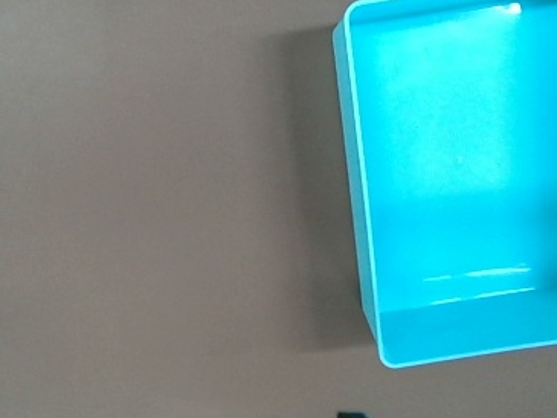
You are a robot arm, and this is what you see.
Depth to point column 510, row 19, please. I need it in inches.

approx. 23.2 in

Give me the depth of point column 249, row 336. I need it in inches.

approx. 24.8 in

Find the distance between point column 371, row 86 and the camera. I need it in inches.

approx. 23.2 in

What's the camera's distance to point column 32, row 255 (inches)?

approx. 23.1 in

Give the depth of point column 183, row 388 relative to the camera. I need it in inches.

approx. 25.0 in

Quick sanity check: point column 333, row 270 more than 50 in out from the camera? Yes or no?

no

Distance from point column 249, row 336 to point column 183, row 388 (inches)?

approx. 3.7 in

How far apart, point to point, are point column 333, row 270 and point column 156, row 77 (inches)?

approx. 10.5 in

